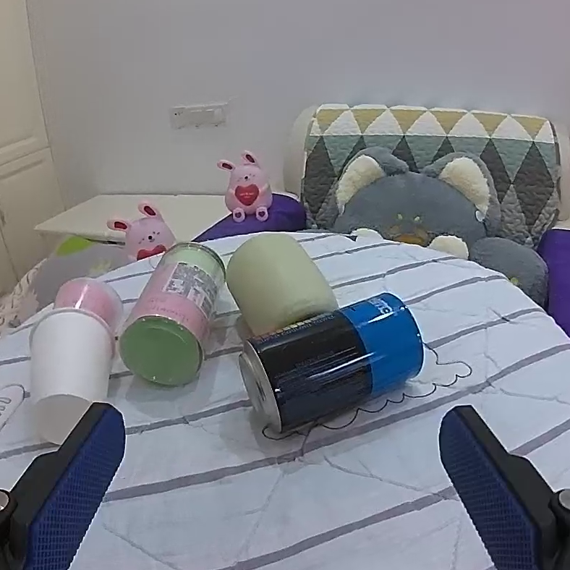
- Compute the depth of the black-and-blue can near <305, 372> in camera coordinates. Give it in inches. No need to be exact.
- 10 in.
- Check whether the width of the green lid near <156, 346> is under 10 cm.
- Yes.
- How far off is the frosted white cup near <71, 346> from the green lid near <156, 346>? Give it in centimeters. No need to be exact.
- 6 cm.
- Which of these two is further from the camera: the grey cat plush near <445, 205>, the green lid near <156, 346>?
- The grey cat plush.
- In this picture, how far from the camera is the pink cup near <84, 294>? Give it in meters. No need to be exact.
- 0.36 m.
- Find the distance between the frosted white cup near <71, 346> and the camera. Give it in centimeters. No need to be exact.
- 29 cm.
